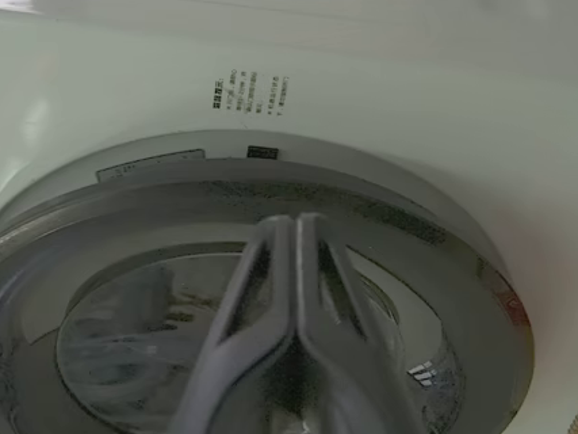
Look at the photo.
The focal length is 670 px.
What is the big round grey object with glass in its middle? A washing machine door
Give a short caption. Gripper facing a front-load washer
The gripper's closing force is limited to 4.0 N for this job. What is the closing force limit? 4.0 N
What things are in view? A white washing machine with a round glass door, some printed labels, and a grey gripper in front.
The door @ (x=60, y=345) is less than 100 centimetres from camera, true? yes
